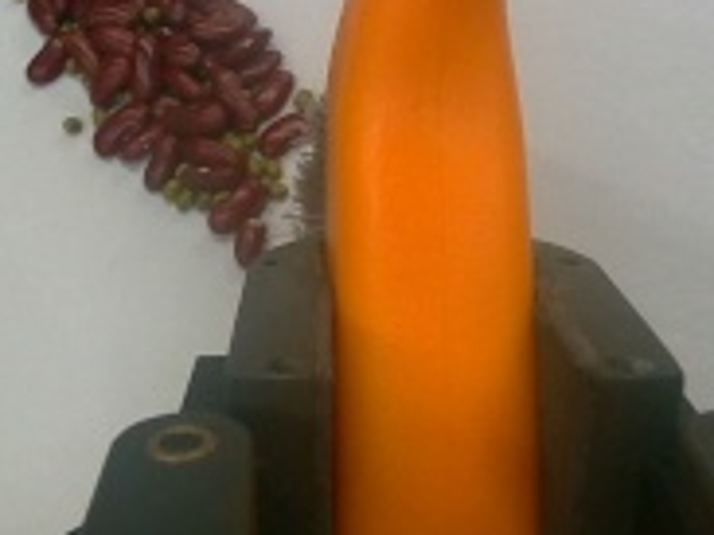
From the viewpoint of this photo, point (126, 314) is 194 mm away.
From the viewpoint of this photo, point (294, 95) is 215 mm away.
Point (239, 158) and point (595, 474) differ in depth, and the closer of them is point (595, 474).
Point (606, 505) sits 77 mm from the camera.
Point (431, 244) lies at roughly 77 mm from the camera.
